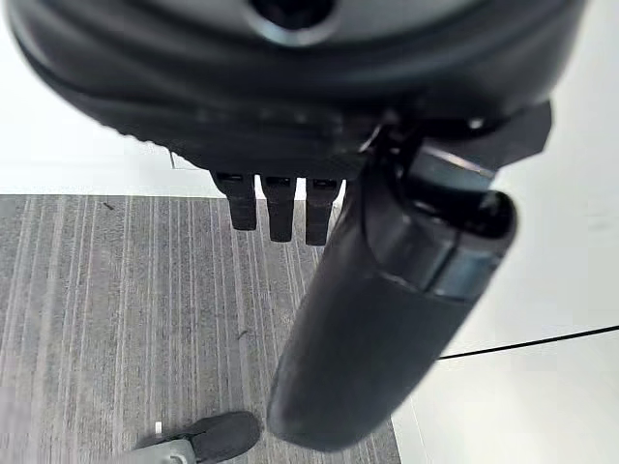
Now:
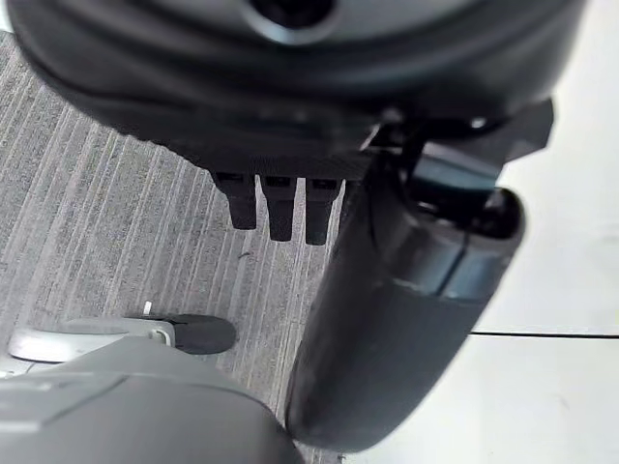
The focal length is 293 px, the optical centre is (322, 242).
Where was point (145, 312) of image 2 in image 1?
[157, 434]
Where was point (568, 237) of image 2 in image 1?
[545, 233]
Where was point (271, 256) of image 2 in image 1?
[270, 326]
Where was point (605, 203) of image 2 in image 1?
[567, 194]
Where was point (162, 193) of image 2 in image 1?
[141, 302]
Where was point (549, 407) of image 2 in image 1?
[595, 403]
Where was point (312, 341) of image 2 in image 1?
on the gripper
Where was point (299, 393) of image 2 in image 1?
on the gripper
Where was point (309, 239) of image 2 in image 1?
on the gripper
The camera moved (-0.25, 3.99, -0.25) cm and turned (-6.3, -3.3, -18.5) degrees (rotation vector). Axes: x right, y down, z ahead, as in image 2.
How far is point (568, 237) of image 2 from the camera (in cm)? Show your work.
In image 1: (545, 233)
Lens distortion: small
Corrected for the turn = (545, 233) rotated by (6.3, 3.3, 18.5) degrees = (568, 277)
Disparity in y = 277 - 237 = 40 px
Pixels from centre = 277 - 242 = 35 px
Depth = (focal length * move down - pixels from centre * move ahead) / disparity = (293 * 3.99 - 35 * (-0.25)) / 40 = (1169.07 - (-8.75)) / 40 = 1177.82 / 40 = 29.4 cm
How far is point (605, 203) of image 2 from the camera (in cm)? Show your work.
In image 1: (567, 194)
Lens distortion: small
Corrected for the turn = (567, 194) rotated by (6.3, 3.3, 18.5) degrees = (608, 246)
Disparity in y = 246 - 203 = 43 px
Pixels from centre = 246 - 242 = 4 px
Depth = (focal length * move down - pixels from centre * move ahead) / disparity = (293 * 3.99 - 4 * (-0.25)) / 43 = (1169.07 - (-1)) / 43 = 1170.07 / 43 = 27.2 cm
